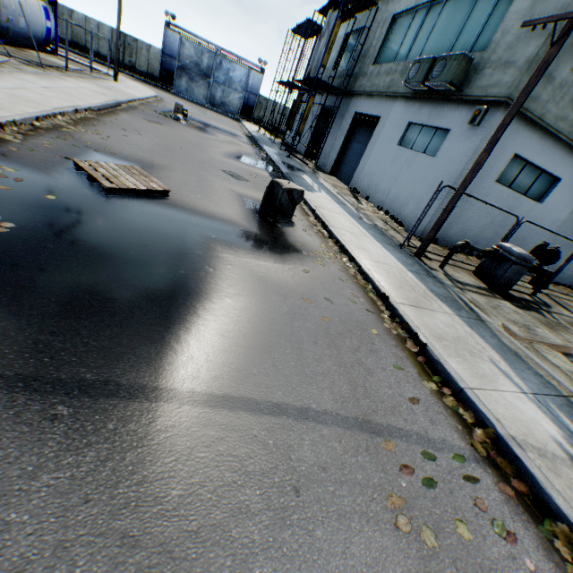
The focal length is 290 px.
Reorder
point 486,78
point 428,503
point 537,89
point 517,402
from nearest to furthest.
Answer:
point 428,503 → point 517,402 → point 537,89 → point 486,78

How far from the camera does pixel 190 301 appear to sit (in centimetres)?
359

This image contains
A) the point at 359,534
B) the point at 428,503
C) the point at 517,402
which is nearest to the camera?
the point at 359,534

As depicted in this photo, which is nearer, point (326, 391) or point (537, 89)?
point (326, 391)

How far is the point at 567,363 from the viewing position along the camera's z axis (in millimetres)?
6000

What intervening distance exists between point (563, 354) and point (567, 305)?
23.5 ft

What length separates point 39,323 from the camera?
8.46 ft

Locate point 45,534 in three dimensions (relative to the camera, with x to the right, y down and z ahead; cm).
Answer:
(-130, 134, 155)

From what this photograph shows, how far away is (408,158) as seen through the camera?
1274 cm

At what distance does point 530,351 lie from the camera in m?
5.84

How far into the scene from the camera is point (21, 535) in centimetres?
151

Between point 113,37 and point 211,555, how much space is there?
45.0 m

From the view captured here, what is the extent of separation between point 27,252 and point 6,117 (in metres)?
5.19

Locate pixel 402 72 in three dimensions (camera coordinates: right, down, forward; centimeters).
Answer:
(569, -1049, 1407)

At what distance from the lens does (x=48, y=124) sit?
288 inches

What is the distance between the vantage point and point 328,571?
1.85 meters

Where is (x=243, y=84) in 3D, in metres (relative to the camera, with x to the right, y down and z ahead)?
(-5.43, -25.24, 35.81)

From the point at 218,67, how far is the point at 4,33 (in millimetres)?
24779

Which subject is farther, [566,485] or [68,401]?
[566,485]

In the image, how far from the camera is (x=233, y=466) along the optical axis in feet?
7.14

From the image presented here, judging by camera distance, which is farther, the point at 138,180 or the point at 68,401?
the point at 138,180

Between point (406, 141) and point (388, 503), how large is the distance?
14.7 m

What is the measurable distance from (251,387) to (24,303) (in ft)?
7.49
